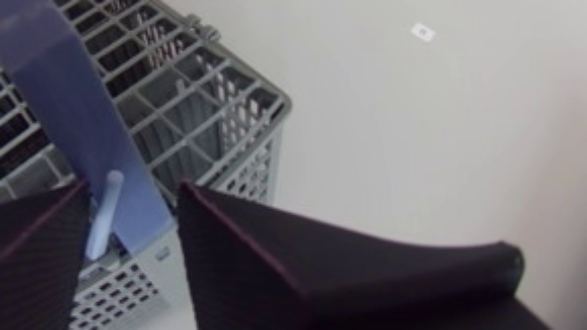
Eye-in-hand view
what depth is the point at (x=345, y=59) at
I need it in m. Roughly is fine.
0.35 meters.
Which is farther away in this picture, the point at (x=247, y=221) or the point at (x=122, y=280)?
The point at (x=122, y=280).
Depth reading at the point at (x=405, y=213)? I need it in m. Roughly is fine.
0.29 meters.
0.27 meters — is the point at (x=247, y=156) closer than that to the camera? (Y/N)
Y.
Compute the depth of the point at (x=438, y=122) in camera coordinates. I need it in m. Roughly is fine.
0.32 meters.
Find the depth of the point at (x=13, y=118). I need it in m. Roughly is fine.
0.17 meters.
